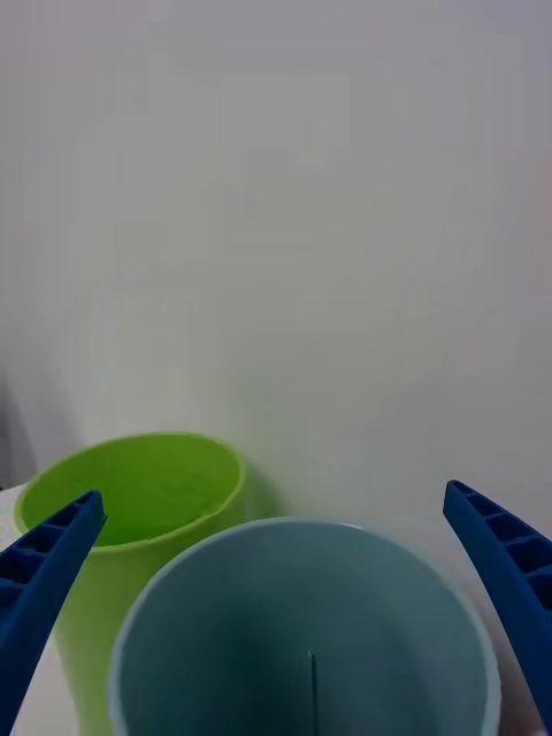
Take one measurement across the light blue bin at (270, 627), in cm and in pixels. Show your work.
Actual size ~ 16.3 cm
Opposite edges: (123, 627), (482, 627)
Size in pixels = 482 - 123 = 359 px
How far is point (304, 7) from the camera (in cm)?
24.6
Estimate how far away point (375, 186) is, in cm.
23.8
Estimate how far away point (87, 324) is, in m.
0.564
